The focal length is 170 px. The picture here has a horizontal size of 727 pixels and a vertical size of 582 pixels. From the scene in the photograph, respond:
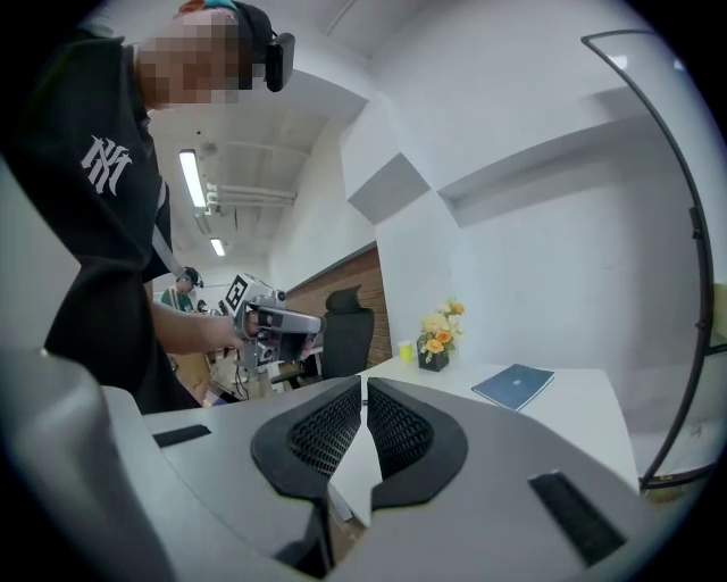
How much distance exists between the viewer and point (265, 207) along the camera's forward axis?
274.8cm

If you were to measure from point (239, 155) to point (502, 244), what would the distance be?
299.7cm

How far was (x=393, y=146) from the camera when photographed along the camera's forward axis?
0.58 meters

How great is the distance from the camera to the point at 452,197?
27.71 inches

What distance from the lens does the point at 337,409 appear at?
78 mm

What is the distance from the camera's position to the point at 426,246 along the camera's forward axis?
2.336ft

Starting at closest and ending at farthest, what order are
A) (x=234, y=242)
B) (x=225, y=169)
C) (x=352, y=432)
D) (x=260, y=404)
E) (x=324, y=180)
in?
(x=260, y=404), (x=352, y=432), (x=324, y=180), (x=225, y=169), (x=234, y=242)

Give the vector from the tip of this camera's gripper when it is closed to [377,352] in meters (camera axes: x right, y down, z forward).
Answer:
(0.108, 0.439, 1.275)

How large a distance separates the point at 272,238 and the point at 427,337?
4562mm

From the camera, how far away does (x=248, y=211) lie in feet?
9.02

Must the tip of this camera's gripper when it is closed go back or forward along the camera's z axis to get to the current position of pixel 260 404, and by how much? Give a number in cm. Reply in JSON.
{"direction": "back", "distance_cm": 4.4}

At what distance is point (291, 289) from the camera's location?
280.6cm

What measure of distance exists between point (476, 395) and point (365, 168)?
1010 millimetres

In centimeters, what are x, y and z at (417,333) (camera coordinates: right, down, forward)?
(25.0, 19.3, 79.8)

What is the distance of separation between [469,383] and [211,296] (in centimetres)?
535.4

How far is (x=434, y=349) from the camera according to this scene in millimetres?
446

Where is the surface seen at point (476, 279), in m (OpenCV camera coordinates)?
(0.508, -0.066, 0.707)

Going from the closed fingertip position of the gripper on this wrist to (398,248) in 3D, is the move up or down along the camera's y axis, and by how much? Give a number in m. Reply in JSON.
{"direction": "up", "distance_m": 0.281}

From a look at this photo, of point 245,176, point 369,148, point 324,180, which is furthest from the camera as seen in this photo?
point 245,176

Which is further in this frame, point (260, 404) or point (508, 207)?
point (508, 207)

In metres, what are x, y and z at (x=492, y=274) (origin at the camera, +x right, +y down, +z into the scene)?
(0.553, -0.083, 0.650)

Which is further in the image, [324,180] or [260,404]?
[324,180]

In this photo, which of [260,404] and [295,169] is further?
[295,169]

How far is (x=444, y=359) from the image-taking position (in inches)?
23.32

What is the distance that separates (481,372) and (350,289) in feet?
2.71

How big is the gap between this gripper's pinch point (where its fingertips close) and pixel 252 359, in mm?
242

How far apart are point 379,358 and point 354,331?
0.51m
